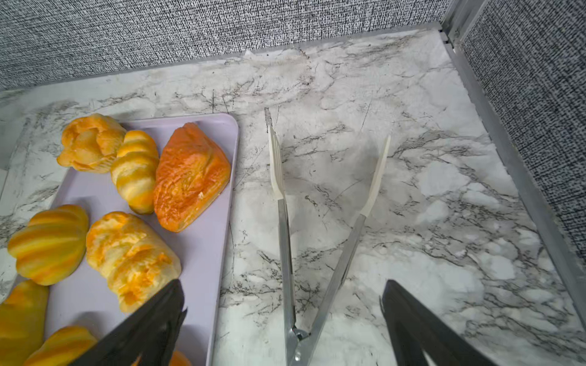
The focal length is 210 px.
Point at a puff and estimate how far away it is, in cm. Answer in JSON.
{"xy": [194, 165], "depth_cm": 25.1}
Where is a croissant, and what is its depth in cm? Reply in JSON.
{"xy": [131, 256], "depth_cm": 21.8}
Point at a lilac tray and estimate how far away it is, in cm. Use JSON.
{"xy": [82, 300], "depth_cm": 24.5}
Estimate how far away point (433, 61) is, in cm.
31.8
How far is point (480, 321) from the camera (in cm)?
19.1
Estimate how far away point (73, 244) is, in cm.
25.7
